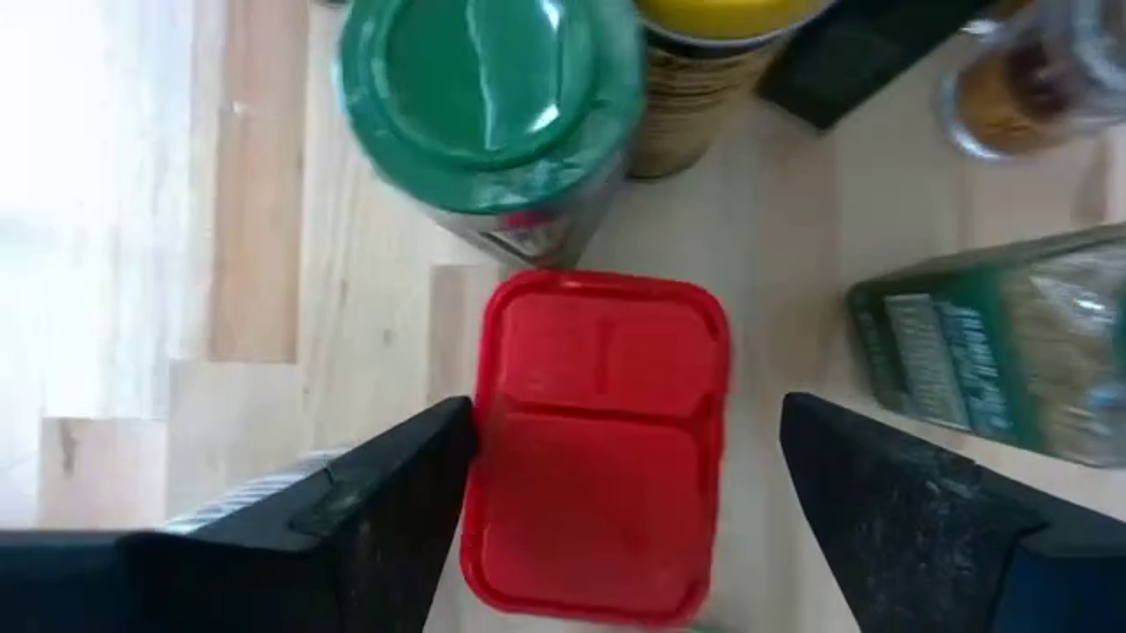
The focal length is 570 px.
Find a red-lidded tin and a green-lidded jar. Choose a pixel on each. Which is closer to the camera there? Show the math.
Red-lidded tin: pixel (599, 440), depth ≈ 10.3 cm
Green-lidded jar: pixel (482, 106), depth ≈ 7.8 cm
Depths: 7.8 < 10.3
Closer: green-lidded jar
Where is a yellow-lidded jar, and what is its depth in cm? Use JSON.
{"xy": [713, 69], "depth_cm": 10.7}
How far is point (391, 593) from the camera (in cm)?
7.2
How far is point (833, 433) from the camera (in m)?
0.087
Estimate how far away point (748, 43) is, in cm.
9.8
